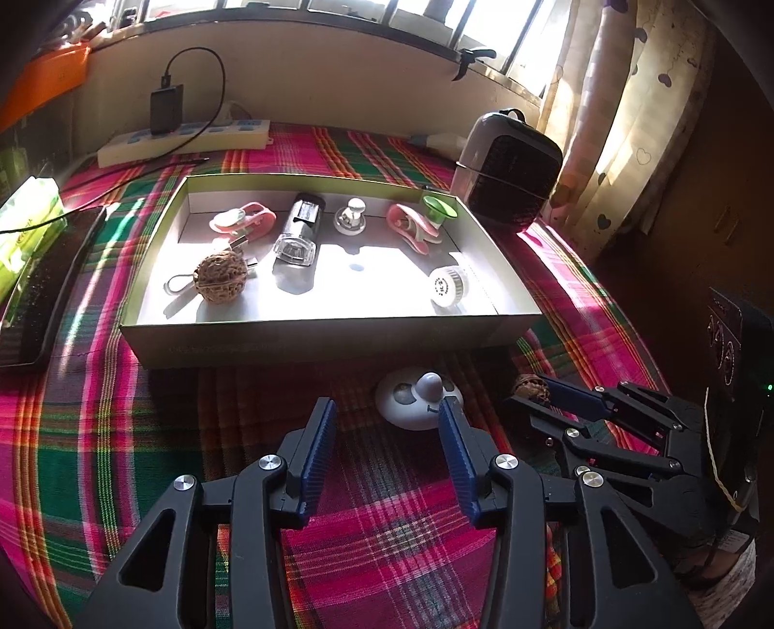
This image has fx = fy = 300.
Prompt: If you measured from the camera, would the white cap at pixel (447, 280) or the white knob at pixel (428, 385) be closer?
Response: the white knob

